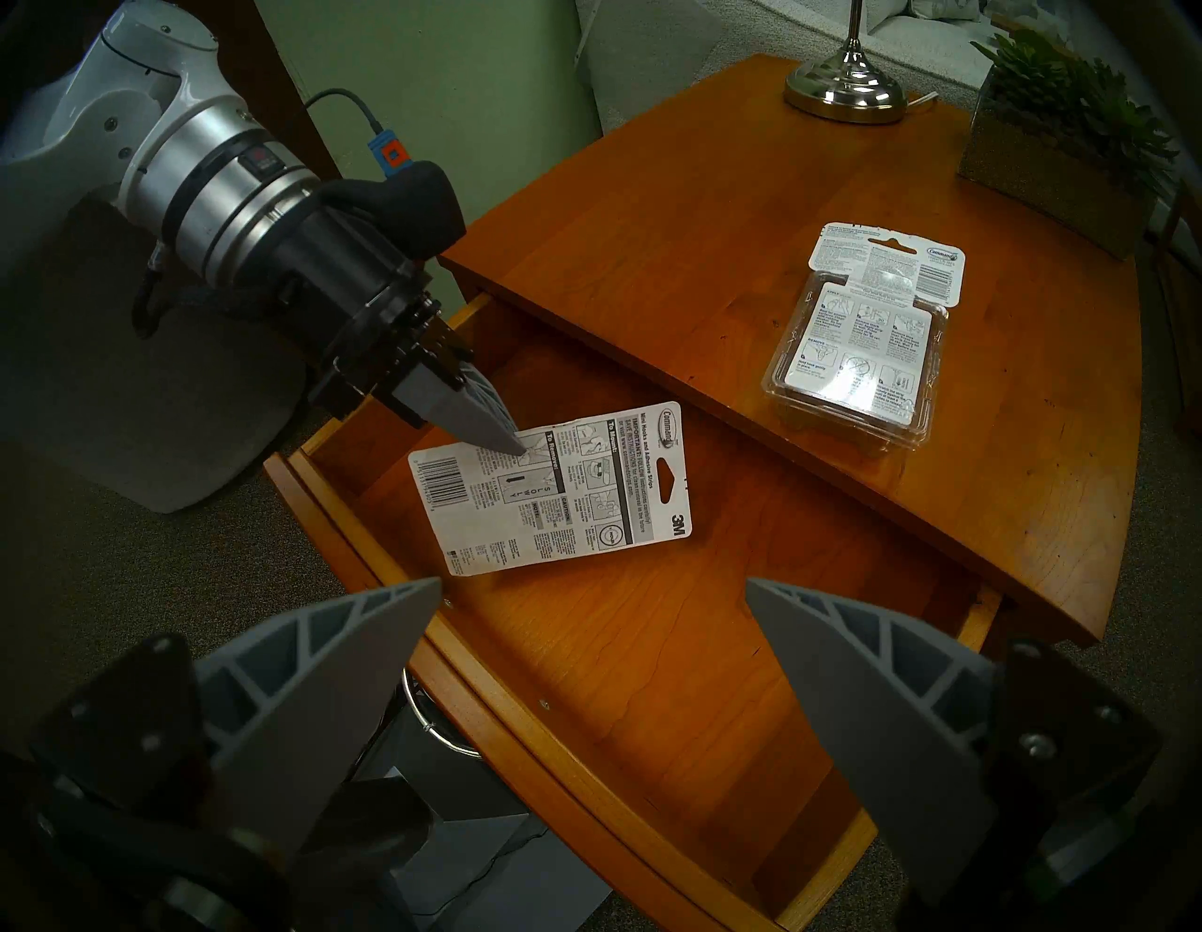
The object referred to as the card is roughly 6.7 inches long.
